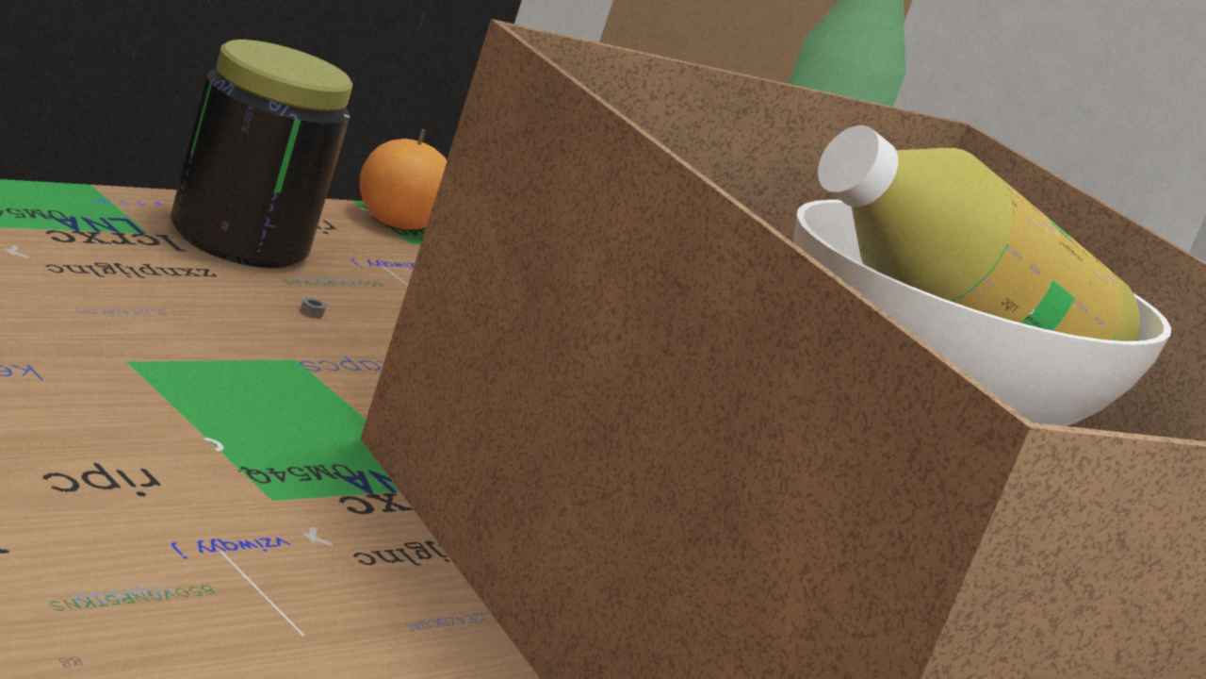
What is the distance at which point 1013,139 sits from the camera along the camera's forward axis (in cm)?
561.9

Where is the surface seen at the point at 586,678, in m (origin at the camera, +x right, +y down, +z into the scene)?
(-0.007, 0.135, 0.784)

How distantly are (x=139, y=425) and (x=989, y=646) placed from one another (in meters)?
0.44

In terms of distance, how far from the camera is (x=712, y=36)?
2542 millimetres

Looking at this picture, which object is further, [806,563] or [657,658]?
[657,658]

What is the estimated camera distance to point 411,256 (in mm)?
1262

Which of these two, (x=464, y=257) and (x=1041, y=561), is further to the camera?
(x=464, y=257)

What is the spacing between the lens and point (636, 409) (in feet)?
2.54

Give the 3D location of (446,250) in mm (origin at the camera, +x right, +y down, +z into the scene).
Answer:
(-73, -42, 920)

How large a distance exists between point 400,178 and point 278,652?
0.55m

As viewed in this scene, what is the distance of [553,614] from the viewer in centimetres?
81.0

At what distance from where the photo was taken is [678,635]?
2.412 ft

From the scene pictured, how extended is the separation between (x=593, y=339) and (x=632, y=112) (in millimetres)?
191

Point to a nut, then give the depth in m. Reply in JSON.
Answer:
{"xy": [313, 307], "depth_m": 1.103}

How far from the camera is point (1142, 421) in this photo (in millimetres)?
941

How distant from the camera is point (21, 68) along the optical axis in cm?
143.6

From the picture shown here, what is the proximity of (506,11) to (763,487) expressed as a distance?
1.08 m
